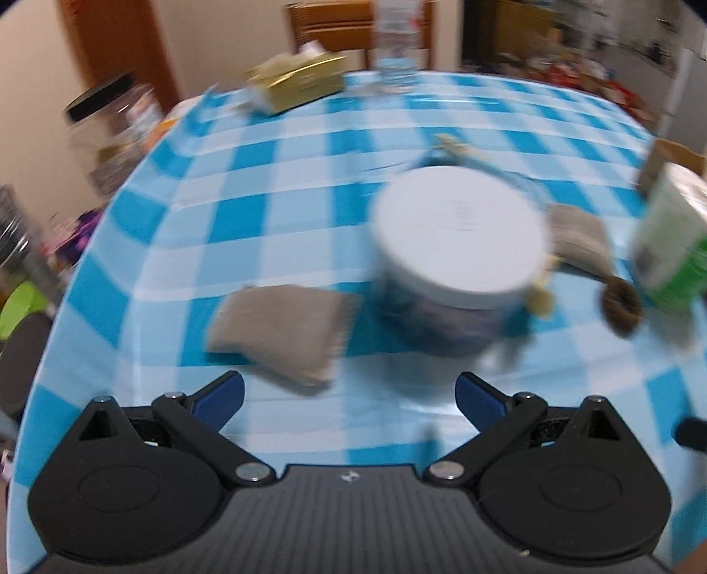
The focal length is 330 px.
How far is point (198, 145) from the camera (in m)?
0.375
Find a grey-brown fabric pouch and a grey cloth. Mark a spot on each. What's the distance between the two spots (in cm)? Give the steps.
Grey-brown fabric pouch: pixel (293, 330), depth ≈ 19.3 cm
Grey cloth: pixel (580, 239), depth ≈ 21.6 cm
Difference across the image ≈ 22.9 cm
Depth difference = 21.6 − 19.3 = 2.3 cm
Distance = √(difference across the image² + depth difference²) = √(22.9² + 2.3²) = 23.0 cm
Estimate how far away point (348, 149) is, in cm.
33.4
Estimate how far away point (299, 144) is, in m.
0.347
